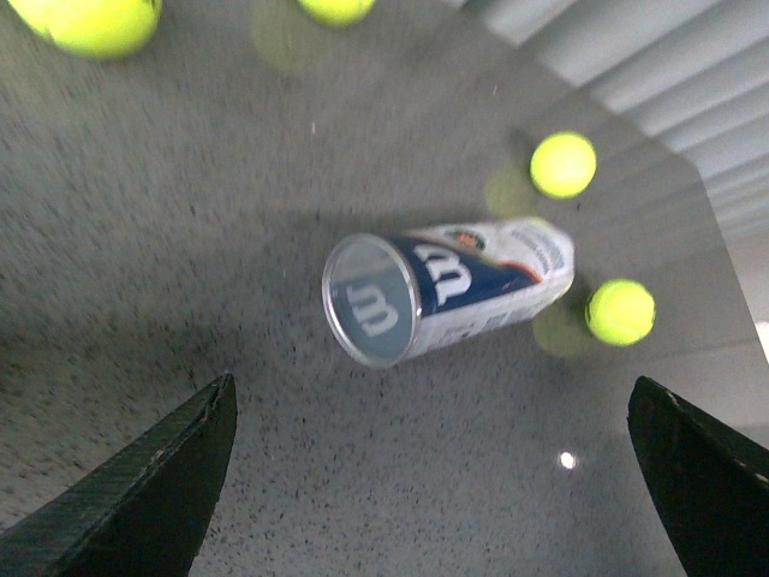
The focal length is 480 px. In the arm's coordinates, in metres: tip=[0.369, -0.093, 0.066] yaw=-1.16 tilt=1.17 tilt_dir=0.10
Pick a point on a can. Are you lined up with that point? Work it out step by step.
Can: pixel (412, 293)
Spot straight below the gripper: (183, 491)
Offset right in the image ≈ 0.073 m
Offset up in the image ≈ 0.095 m
Image right, in the arm's axes = (cos(yaw), sin(yaw)) = (cos(-1.16), sin(-1.16)) = (0.399, -0.917)
Image up, in the arm's axes = (-sin(yaw), cos(yaw)) = (0.917, 0.399)
Move = offset right · image right + offset up · image up = 0.073 · (0.399, -0.917) + 0.095 · (0.917, 0.399) = (0.116, -0.029) m
Goal = tip + move = (0.369, -0.093) + (0.116, -0.029) = (0.485, -0.122) m
Distance to move = √(0.116² + (-0.029)²) = 0.120 m
Lined up (within 0.02 m)? 0.120 ≥ 0.02, so no
